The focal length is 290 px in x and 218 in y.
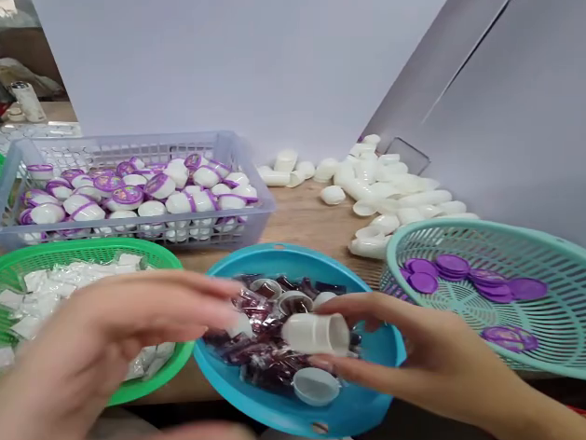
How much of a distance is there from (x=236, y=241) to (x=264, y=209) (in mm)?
102

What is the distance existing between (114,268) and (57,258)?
3.38 inches

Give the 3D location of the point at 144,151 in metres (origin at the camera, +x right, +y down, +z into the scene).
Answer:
(-0.291, -0.190, 0.559)

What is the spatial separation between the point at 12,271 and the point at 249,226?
0.36 metres

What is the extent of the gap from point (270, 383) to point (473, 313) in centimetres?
36.9

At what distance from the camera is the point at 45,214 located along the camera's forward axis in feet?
1.10

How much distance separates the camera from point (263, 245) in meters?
0.42

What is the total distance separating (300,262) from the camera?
0.43 m

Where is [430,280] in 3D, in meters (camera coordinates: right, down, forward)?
(0.213, 0.137, 0.568)

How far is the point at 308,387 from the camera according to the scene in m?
0.30

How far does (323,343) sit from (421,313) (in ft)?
0.23

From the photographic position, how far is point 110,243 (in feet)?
1.18

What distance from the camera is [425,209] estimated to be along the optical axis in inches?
27.96

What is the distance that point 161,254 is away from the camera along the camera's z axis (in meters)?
0.36

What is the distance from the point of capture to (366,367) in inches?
8.20

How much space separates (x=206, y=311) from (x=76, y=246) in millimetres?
386

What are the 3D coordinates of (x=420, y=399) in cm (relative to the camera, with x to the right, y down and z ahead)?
(7.9, 15.0, 20.0)

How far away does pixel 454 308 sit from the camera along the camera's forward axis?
1.793 feet
